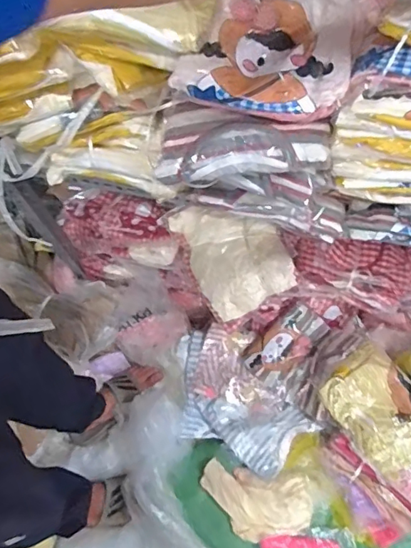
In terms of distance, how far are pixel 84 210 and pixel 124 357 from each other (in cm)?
42.8

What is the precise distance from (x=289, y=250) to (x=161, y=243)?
329mm

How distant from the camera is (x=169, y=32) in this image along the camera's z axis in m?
0.548

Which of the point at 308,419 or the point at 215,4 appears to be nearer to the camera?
the point at 215,4

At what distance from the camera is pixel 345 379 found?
1141 millimetres

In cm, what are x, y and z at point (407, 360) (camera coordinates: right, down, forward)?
(48.4, 20.6, 118.0)

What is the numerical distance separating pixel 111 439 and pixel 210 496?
1.021ft

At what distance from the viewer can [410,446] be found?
1094mm

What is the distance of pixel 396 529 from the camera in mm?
1122

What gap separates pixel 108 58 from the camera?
2.082 ft

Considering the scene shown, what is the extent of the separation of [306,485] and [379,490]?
162 mm

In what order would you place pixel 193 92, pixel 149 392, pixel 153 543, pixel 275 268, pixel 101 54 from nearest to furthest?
pixel 193 92 → pixel 101 54 → pixel 275 268 → pixel 153 543 → pixel 149 392

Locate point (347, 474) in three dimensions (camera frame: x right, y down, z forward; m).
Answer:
(0.327, 0.459, 1.148)

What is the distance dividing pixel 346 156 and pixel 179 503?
3.093ft

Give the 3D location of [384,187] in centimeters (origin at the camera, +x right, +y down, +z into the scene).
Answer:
(23.4, -11.3, 64.1)

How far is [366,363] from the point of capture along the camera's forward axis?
1.163 meters

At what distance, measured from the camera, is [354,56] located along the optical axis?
20.77 inches

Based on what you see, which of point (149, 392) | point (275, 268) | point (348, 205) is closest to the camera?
point (348, 205)

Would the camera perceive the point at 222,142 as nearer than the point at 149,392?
Yes

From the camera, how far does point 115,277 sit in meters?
1.471

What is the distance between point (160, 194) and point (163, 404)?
2.121ft

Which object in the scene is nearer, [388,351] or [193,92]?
[193,92]

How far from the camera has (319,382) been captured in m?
1.187
